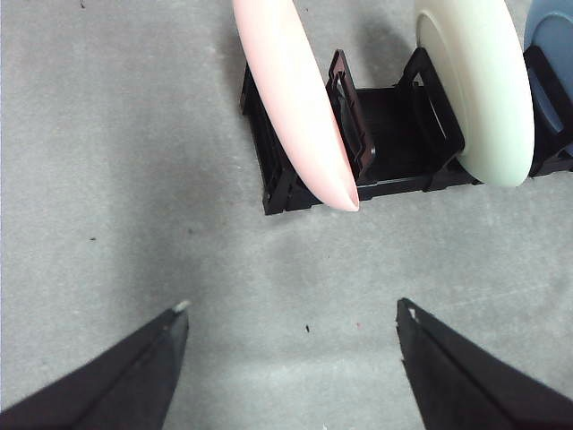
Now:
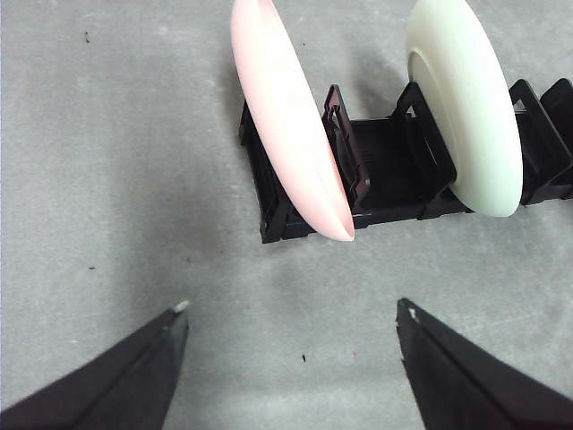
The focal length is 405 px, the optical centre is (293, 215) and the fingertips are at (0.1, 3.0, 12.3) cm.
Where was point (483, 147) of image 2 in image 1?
[494, 115]
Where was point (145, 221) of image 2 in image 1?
[146, 192]
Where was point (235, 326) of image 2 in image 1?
[238, 297]
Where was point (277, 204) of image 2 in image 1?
[279, 175]
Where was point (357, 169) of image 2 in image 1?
[363, 139]
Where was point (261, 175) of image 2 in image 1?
[264, 145]
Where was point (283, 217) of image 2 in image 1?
[286, 188]
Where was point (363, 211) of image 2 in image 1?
[367, 182]
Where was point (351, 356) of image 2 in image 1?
[354, 327]
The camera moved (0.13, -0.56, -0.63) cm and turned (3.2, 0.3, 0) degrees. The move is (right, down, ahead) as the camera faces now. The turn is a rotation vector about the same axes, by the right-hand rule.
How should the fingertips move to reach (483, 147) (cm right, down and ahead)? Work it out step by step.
Same point in image 1: (494, 115)
Lens distortion: small
Corrected for the turn = (494, 115) rotated by (-3.2, -0.3, 0) degrees = (489, 139)
Shift in y = 139 - 147 = -8 px, too small to triangulate
Depth by eye ≈ 28.4 cm
Right of the camera = (x - centre x) * depth / focal length = (483 - 293) * 28.4 / 405 = 13.3 cm
Down from the camera = (y - centre y) * depth / focal length = (147 - 215) * 28.4 / 405 = -4.8 cm
From the fingertips = (right, down, depth) - fingertips = (13.3, -4.8, 28.4) - (0.1, 3.0, 12.3) = (13.2, -7.8, 16.1) cm
Is that point where the fingertips would close? no
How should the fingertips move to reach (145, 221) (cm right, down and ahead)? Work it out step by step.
Same point in image 1: (146, 192)
Lens distortion: small
Corrected for the turn = (146, 192) rotated by (-3.2, -0.3, 0) degrees = (144, 215)
Shift in y = 215 - 221 = -6 px, too small to triangulate
Depth by eye ≈ 35.1 cm
Right of the camera = (x - centre x) * depth / focal length = (145 - 293) * 35.1 / 405 = -12.8 cm
Down from the camera = (y - centre y) * depth / focal length = (221 - 215) * 35.1 / 405 = 0.5 cm
From the fingertips = (right, down, depth) - fingertips = (-12.8, 0.5, 35.1) - (0.1, 3.0, 12.3) = (-12.9, -2.5, 22.8) cm
Is that point where the fingertips would close? no
